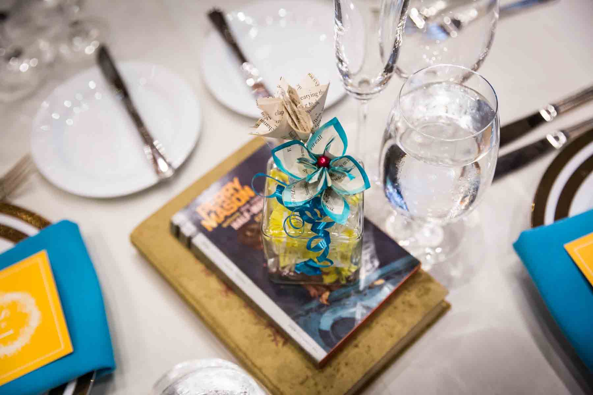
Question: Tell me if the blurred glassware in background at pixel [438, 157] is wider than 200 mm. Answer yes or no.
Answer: No.

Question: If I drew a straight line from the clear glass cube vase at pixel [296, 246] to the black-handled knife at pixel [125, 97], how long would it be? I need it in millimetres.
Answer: ~260 mm

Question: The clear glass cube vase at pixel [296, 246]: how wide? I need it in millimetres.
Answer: I'd say 79 mm.

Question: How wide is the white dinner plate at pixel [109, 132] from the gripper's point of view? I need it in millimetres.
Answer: Best guess: 165 mm.

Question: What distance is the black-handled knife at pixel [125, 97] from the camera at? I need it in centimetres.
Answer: The camera is 64.7 cm from the black-handled knife at pixel [125, 97].

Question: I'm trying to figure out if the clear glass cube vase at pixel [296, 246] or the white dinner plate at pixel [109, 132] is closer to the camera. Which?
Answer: The clear glass cube vase is nearer the lens.

